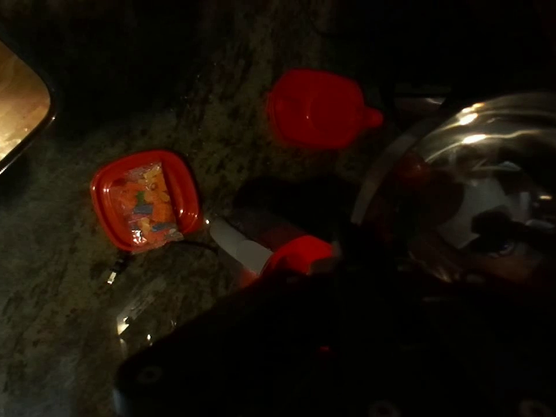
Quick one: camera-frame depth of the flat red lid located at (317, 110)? 0.761 m
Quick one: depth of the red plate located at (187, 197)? 0.708 m
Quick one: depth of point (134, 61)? 0.641 m
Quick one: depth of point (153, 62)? 0.653 m
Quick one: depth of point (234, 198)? 0.759 m
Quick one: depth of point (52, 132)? 0.621 m
